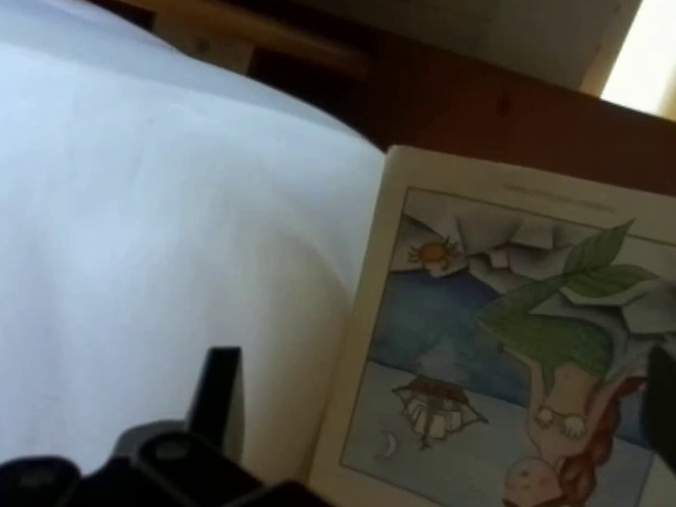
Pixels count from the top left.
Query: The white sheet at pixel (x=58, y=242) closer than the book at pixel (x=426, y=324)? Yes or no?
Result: Yes
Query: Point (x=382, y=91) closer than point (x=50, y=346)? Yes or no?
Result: No
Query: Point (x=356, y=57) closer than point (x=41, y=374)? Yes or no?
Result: No
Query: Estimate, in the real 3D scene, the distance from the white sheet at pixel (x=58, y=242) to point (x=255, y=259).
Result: 6.9 cm
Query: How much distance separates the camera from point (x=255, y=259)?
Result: 26.9 cm
